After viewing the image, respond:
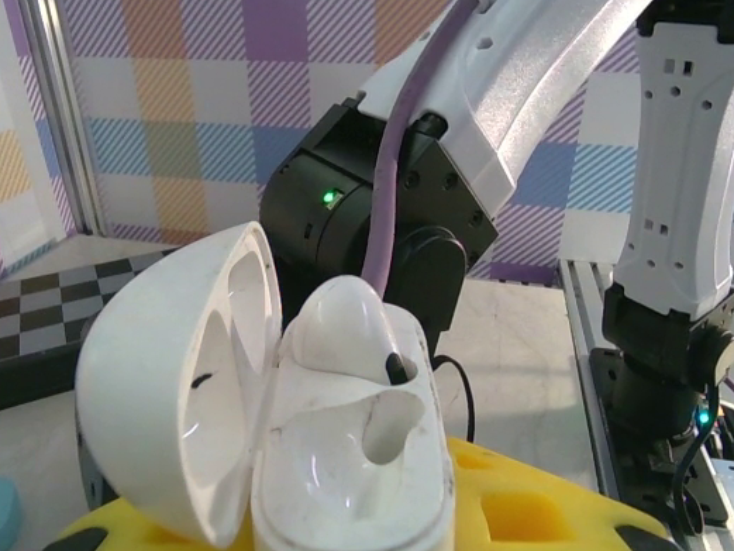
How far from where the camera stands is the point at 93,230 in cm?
89.1

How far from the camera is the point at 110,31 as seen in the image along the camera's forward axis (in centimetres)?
75.4

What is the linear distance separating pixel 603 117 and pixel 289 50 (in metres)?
0.408

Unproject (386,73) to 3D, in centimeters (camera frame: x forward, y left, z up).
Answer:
(22.0, -0.8, 8.1)

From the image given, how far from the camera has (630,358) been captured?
18.09 inches

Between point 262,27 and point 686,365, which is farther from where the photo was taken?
point 262,27

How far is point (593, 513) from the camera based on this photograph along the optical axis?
0.068 meters

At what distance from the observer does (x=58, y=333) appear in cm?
53.4

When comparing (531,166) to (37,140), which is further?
(37,140)

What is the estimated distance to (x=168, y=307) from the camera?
2.52 inches

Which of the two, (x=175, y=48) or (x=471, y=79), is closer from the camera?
(x=471, y=79)

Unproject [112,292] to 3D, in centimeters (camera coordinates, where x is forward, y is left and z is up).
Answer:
(60.4, 28.2, -1.9)

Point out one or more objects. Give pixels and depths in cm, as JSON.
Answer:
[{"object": "white charging case", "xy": [354, 484], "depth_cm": 5.9}, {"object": "lid", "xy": [179, 371], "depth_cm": 5.8}]

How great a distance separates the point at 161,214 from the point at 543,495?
2.922ft

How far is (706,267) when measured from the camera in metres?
0.368

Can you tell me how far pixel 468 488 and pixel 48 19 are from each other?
898 mm

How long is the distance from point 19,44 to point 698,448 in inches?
35.88

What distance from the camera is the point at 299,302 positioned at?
0.221 meters
